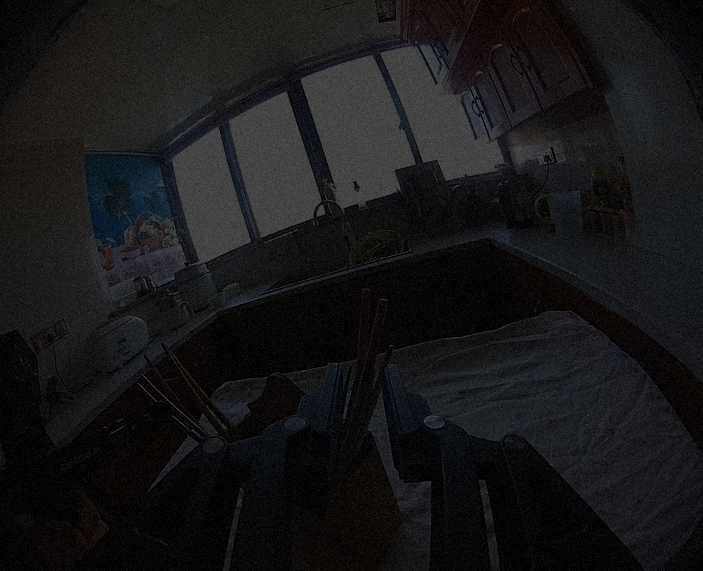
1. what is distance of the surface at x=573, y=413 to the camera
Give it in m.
0.24 m
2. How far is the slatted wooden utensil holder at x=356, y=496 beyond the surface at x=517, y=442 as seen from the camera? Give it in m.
0.09 m
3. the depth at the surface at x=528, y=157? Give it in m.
1.28 m
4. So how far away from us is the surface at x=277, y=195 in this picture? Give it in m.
1.90 m
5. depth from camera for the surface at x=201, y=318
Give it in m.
1.33 m
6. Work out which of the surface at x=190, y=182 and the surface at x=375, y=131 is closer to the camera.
the surface at x=375, y=131
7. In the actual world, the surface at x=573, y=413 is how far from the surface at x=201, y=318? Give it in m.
1.58 m
